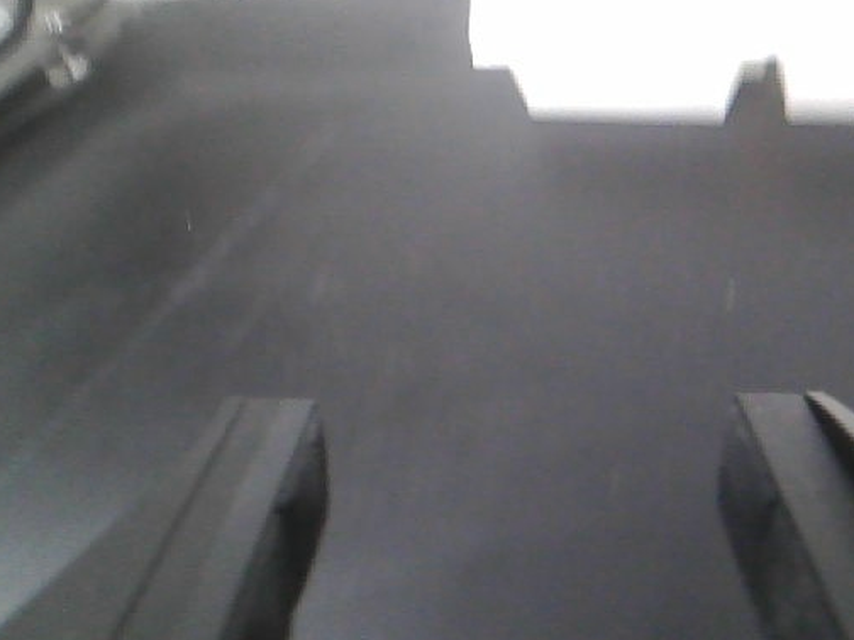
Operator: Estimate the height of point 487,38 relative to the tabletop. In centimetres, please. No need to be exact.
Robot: 6 cm
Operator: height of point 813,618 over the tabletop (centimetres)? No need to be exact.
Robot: 18 cm
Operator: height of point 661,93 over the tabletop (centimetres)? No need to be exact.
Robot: 2 cm
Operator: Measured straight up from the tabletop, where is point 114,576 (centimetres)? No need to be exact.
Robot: 20 cm
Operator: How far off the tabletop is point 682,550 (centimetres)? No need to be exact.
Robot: 0 cm
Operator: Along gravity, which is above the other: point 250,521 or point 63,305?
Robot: point 250,521
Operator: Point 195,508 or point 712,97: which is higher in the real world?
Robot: point 195,508
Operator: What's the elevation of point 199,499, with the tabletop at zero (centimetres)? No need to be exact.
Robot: 19 cm
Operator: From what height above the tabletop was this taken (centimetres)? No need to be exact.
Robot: 26 cm
